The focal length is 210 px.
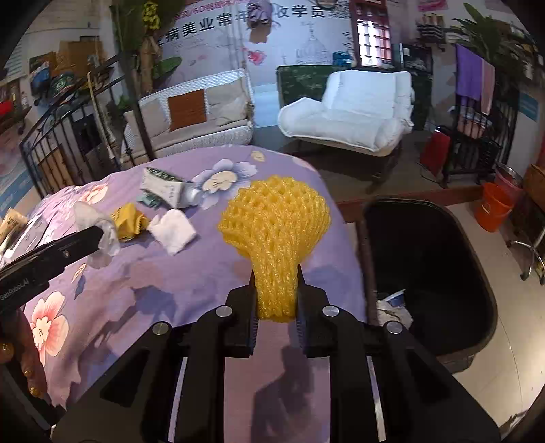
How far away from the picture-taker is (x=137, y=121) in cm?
73.0

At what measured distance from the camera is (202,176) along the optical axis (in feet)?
1.301

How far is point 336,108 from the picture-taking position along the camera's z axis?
1.499m

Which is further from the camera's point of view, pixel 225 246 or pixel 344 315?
pixel 225 246

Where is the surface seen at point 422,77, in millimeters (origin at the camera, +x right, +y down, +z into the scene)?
(1794, -1748, 1638)

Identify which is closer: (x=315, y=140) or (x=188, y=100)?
(x=315, y=140)

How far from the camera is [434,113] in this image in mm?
1843

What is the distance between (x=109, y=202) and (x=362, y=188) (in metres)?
1.219

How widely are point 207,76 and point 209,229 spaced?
1827 mm

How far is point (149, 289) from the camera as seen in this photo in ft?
0.674

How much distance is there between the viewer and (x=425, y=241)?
0.356 m

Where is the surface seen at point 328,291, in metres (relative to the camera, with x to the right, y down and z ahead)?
(0.047, 0.064, 0.180)

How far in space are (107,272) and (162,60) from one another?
9.088 ft

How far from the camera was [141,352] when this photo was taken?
48mm

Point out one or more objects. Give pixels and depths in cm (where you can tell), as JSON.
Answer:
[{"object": "yellow foam net", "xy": [274, 228]}, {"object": "black trash bin", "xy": [443, 273], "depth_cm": 29.7}]

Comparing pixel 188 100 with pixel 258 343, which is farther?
pixel 188 100

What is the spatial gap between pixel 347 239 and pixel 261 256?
0.173 meters

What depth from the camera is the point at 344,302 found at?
171 mm
